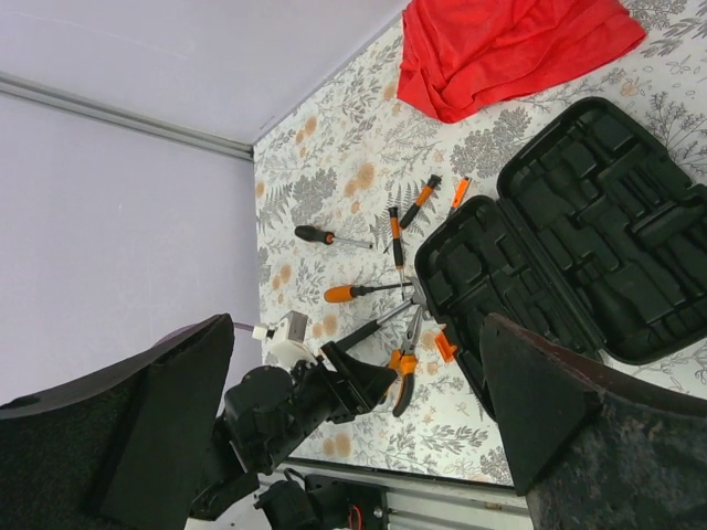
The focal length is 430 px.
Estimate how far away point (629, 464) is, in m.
0.07
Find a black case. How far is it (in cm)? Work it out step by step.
Position in the image: (588, 253)
Edges: (517, 154), (628, 363)
Size in pixels = sqrt((628 - 517)**2 + (363 - 154)**2) = 237 px
Real size ~ 24.9 cm
Depth = focal length * real size / size in pixels = 430 * 24.9 / 237 = 45.2 cm
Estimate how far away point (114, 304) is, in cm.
82.0
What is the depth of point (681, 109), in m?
0.41
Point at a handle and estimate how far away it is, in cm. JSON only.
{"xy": [305, 232], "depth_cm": 80.2}
